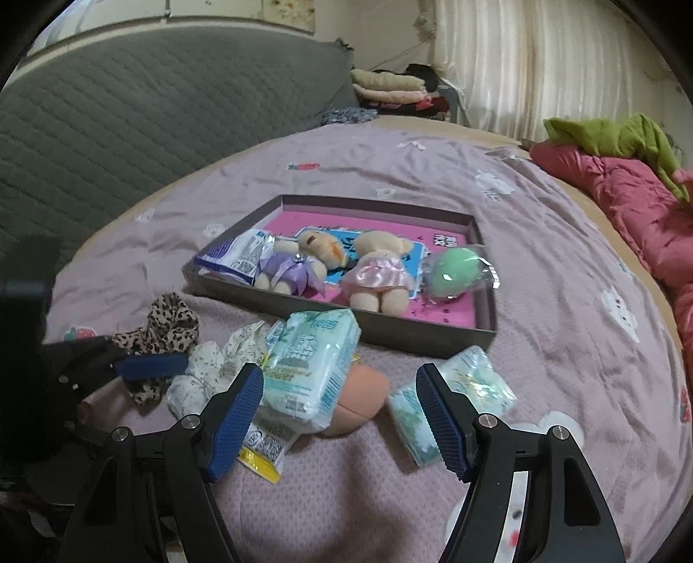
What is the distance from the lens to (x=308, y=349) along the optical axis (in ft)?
0.516

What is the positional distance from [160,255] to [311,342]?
0.331m

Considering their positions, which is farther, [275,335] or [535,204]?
[535,204]

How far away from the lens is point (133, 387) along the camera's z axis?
15.3 cm

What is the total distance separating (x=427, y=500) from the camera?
12.2 centimetres

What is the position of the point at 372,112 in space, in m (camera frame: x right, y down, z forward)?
(0.177, -1.085, 1.301)

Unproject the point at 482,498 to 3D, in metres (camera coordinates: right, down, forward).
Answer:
(0.034, 0.048, 0.044)

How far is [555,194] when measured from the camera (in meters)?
0.445

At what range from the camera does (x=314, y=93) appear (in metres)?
1.069

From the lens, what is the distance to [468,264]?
22.4 cm

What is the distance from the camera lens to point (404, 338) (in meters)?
0.196

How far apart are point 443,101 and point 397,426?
251.3 cm

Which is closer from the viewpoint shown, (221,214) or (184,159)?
(221,214)

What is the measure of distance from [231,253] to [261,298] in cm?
7.6

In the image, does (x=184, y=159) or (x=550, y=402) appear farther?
(x=184, y=159)

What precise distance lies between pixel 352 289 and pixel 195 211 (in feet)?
1.225

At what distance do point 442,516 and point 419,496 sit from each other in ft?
0.070

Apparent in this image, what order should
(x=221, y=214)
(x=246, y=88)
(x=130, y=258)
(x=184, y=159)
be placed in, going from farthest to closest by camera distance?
(x=246, y=88), (x=184, y=159), (x=221, y=214), (x=130, y=258)

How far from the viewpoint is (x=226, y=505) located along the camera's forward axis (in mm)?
119

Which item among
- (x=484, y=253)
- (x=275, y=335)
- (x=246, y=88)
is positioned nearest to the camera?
(x=275, y=335)

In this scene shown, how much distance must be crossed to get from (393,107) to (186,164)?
147.5 centimetres

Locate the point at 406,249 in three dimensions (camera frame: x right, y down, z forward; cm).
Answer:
(6.3, -4.7, 25.5)

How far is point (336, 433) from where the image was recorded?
15.8 cm
